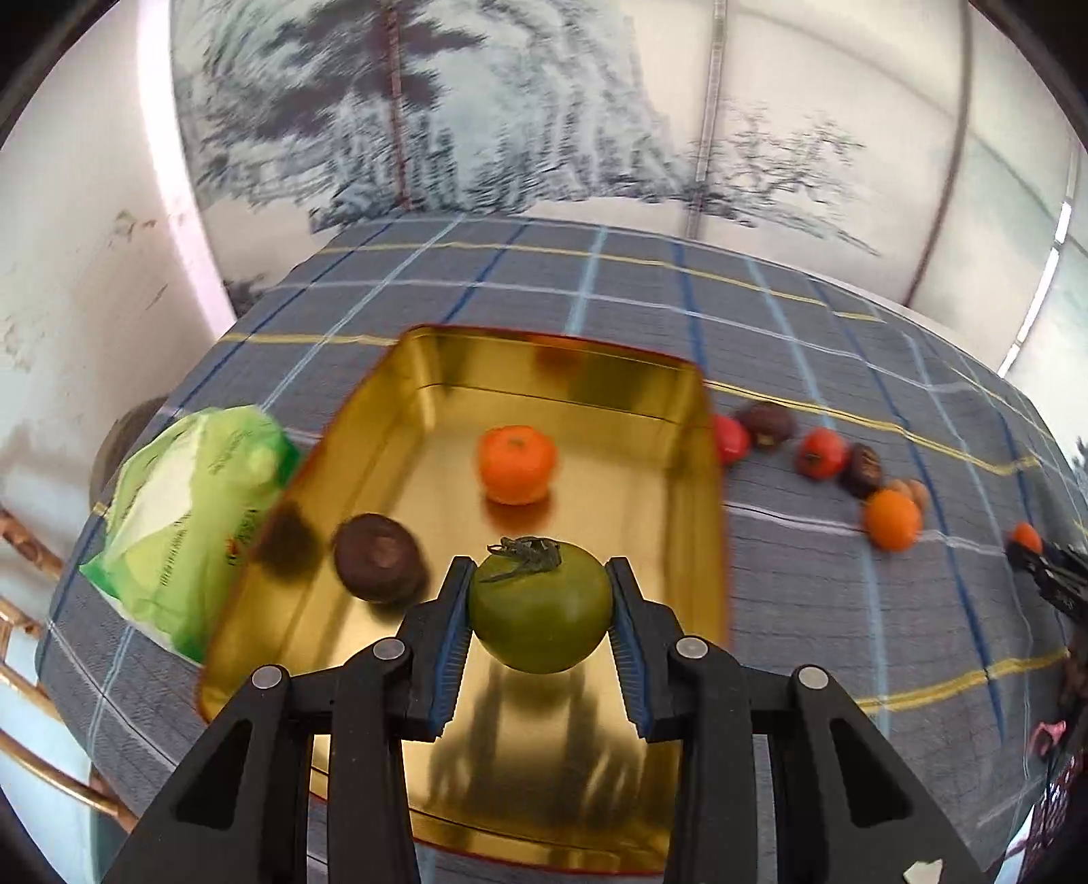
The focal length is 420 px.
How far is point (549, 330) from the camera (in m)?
0.32
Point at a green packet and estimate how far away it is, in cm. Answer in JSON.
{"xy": [194, 495], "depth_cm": 14.1}
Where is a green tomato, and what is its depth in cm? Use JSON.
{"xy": [538, 621], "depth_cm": 9.2}
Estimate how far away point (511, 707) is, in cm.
14.8
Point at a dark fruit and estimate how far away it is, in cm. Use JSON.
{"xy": [375, 553], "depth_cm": 16.2}
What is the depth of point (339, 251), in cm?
46.2
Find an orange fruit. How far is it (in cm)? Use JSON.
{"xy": [515, 458], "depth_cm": 19.2}
